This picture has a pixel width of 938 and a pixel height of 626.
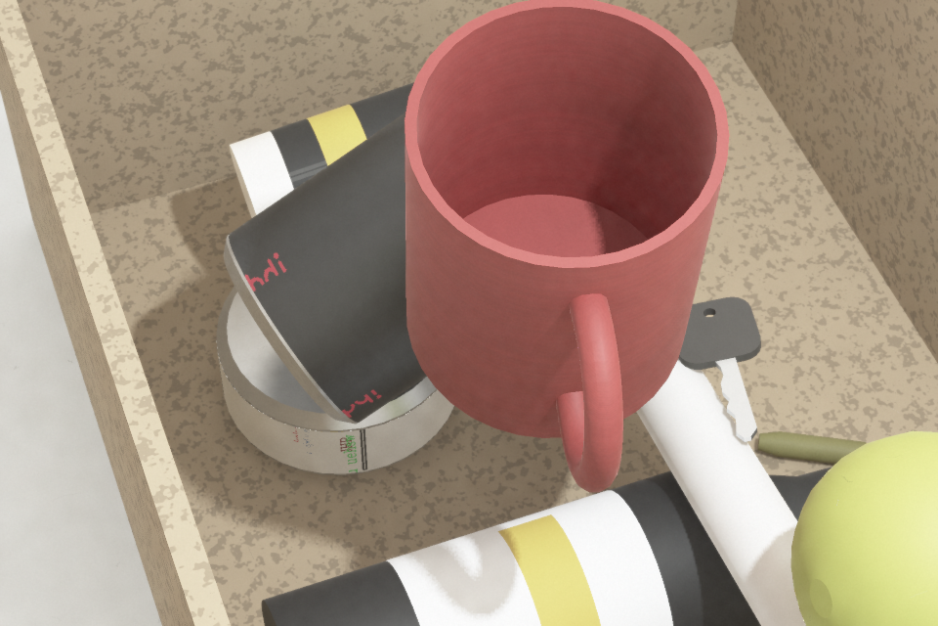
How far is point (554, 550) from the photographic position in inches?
24.75

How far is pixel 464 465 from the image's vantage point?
0.72 meters

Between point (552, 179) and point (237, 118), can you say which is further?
point (237, 118)

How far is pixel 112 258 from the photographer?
30.61 inches

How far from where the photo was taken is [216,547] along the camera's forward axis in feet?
2.29

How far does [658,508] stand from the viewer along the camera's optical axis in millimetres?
639

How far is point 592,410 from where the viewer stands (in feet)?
1.67

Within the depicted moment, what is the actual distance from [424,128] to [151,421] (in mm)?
105

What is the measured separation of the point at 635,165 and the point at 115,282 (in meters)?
0.25

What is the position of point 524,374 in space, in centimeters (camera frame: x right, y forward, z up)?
(1.5, 55.6, -1.6)

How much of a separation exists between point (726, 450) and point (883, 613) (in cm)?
11.8

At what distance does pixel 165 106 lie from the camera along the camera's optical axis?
30.01 inches

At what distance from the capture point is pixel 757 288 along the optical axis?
0.77 metres

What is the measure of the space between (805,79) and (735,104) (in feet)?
0.15

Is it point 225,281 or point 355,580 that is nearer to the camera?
point 355,580

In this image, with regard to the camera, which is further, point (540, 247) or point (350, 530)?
point (350, 530)

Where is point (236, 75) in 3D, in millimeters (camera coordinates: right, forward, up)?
(-86, 764, 88)
